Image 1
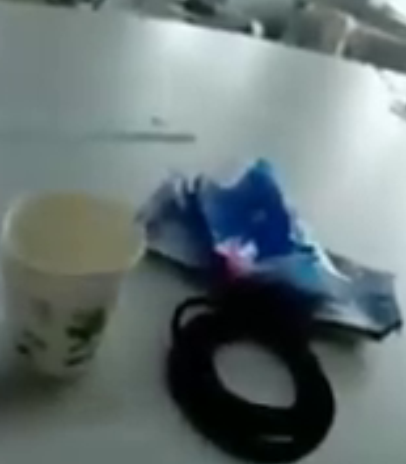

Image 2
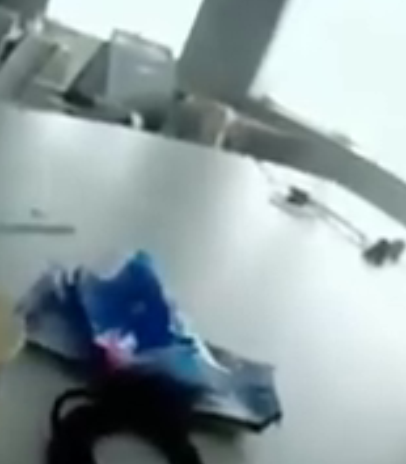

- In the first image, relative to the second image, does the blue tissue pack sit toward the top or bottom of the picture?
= top
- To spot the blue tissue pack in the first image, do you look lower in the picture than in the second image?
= no
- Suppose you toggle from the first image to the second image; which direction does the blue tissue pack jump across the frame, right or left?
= left
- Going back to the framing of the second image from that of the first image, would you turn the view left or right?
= right
